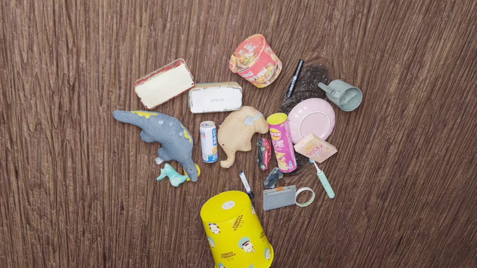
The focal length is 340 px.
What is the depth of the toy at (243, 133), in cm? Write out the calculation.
Opposite edges: (264, 117), (220, 165)
Real size ≈ 21.7 cm
Size in the image = √((264 - 220)² + (165 - 117)²) = 65 px
Depth = focal length × real size / size in the image = 340 × 21.7 / 65 = 113.5 cm
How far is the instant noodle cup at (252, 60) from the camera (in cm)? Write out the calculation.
Opposite edges: (238, 44), (274, 80)
Real size ≈ 15.3 cm
Size in the image = √((274 - 238)² + (80 - 44)²) = 51 px
Depth = focal length × real size / size in the image = 340 × 15.3 / 51 = 102.0 cm
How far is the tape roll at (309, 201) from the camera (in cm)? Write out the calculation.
Opposite edges: (295, 197), (315, 197)
Real size ≈ 8.0 cm
Size in the image = 315 - 295 = 20 px
Depth = focal length × real size / size in the image = 340 × 8.0 / 20 = 136.0 cm
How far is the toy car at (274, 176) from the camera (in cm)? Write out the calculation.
Opposite edges: (279, 169), (265, 187)
Real size ≈ 8.6 cm
Size in the image = √((279 - 265)² + (187 - 169)²) = 23 px
Depth = focal length × real size / size in the image = 340 × 8.6 / 23 = 127.1 cm
